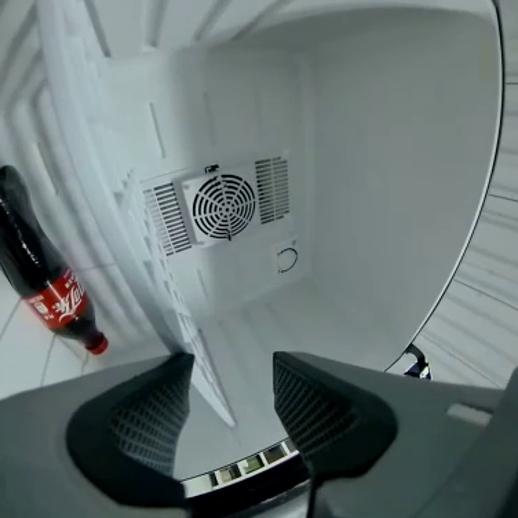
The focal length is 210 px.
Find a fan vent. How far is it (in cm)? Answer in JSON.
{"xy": [225, 203], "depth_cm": 25.0}
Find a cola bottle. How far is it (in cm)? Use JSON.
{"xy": [62, 310], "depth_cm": 17.8}
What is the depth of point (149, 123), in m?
0.179
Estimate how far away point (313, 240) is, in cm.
33.2
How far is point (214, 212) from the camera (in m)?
0.252
